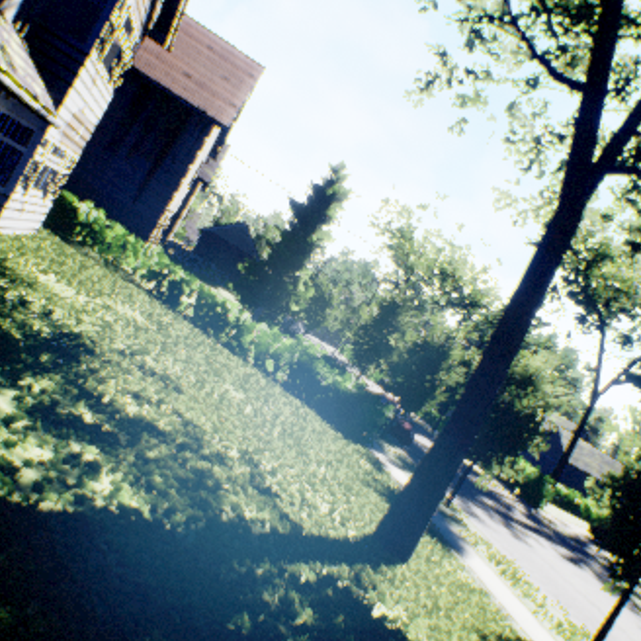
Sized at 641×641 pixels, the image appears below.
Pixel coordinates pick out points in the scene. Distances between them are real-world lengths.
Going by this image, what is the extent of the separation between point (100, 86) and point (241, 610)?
46.2ft

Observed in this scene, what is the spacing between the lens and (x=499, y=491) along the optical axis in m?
36.3

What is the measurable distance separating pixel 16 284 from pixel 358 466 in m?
11.5

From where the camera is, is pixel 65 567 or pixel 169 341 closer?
pixel 65 567

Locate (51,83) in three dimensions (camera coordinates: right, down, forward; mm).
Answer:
(-5761, -5053, 13387)

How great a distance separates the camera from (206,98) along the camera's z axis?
26.9m

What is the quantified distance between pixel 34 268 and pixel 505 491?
106 feet

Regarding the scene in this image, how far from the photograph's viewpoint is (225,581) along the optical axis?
5.85 meters

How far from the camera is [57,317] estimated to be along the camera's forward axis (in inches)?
432

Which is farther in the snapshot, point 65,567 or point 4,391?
point 4,391

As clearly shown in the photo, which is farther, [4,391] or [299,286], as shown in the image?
[299,286]

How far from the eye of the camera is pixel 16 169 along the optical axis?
1350 cm

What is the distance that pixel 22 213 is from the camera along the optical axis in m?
15.0

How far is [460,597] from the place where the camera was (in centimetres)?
1229

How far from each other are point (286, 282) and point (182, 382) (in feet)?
120

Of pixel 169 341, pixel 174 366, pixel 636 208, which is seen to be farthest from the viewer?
pixel 169 341

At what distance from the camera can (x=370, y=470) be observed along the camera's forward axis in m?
20.0

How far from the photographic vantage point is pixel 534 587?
17.0m

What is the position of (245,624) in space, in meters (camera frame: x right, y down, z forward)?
(-0.65, 2.61, 5.27)

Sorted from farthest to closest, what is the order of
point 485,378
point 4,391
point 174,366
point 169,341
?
point 169,341, point 174,366, point 485,378, point 4,391

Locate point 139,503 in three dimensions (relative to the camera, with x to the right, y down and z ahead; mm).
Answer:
(-1802, 1826, 6128)

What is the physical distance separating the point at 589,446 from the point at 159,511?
5548cm

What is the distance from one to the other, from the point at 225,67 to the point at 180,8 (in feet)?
42.7
